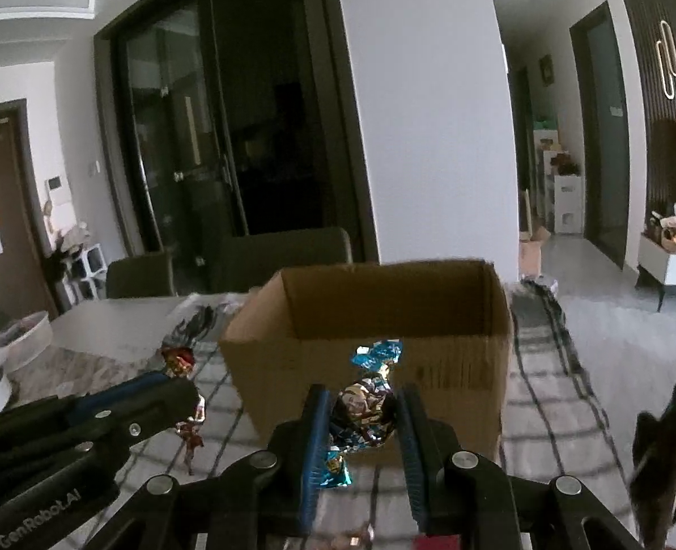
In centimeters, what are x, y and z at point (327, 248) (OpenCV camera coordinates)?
(-2.4, -5.9, 77.0)

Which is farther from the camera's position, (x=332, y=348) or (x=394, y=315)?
(x=394, y=315)

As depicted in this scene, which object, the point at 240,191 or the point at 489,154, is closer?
the point at 489,154

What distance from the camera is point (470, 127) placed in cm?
117.7

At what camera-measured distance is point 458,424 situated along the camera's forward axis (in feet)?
0.79

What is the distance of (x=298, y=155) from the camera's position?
1616 mm

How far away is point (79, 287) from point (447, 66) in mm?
2466

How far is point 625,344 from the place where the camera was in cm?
129.6

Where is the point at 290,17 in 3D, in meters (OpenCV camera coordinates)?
(-0.252, -1.254, 1.356)

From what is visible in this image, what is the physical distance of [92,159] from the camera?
173.2cm

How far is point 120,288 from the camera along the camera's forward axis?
988mm

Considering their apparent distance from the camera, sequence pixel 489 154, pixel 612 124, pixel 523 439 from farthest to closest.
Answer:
pixel 612 124
pixel 489 154
pixel 523 439

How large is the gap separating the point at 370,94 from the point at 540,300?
1.06 meters

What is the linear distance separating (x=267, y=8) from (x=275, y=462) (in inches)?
74.91

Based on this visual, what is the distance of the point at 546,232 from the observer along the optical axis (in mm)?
1715

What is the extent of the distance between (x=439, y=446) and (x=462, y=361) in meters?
0.15

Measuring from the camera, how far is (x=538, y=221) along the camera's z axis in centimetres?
304.9

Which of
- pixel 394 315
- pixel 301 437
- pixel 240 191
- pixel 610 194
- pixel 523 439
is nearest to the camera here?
pixel 301 437

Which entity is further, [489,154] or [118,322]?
[489,154]

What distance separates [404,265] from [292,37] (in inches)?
61.96

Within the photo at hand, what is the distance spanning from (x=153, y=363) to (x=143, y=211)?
1677mm

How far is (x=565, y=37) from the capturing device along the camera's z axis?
2294 millimetres

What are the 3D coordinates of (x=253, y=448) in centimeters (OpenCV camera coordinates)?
(-9.6, 18.7, 34.3)
